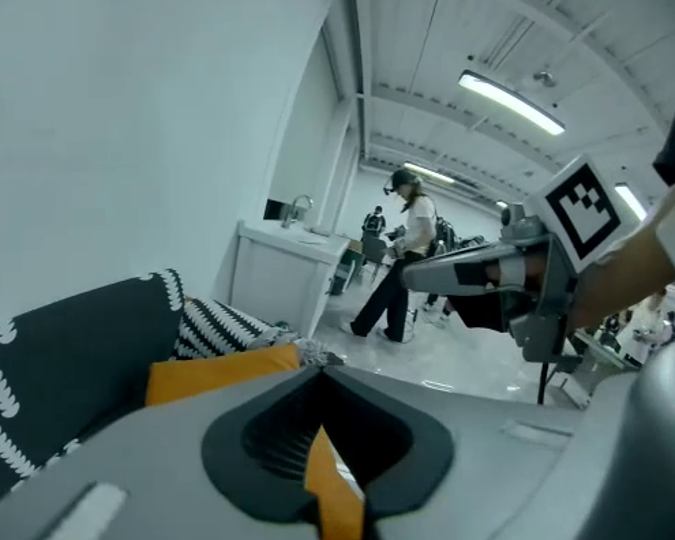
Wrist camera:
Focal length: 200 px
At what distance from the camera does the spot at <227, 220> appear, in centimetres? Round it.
85 centimetres or so.
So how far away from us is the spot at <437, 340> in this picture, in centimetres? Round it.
Depth: 230 centimetres.
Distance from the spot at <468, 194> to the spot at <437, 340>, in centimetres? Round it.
roughly 354 centimetres
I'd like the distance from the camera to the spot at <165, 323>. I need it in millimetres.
516 millimetres or so.
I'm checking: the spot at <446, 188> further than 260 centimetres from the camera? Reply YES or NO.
YES.
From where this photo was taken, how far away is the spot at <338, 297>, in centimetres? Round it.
About 259 centimetres.
